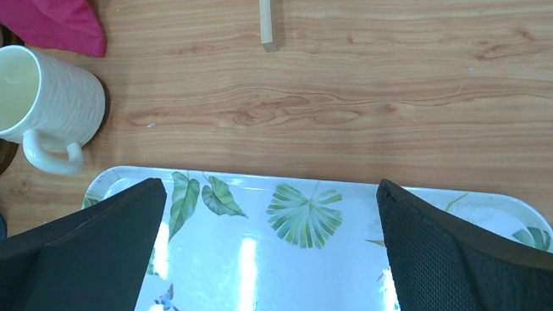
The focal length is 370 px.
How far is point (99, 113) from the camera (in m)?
0.407
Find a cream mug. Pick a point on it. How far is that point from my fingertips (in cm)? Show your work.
Where the fingertips would meet: pixel (266, 186), depth ≈ 14.9 cm
Cream mug: pixel (26, 83), depth ≈ 38.9 cm
Forward = object depth − fingertip depth = 38.9 − 14.9 = 24.0 cm
Right of the fingertips ≈ -26.9 cm
Down from the fingertips ≈ -7.9 cm
Total distance = √(forward² + right² + down²) = √(24.0² + (-26.9)² + (-7.9)²) = 36.9 cm
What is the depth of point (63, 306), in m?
0.083
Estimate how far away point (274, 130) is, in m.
0.376
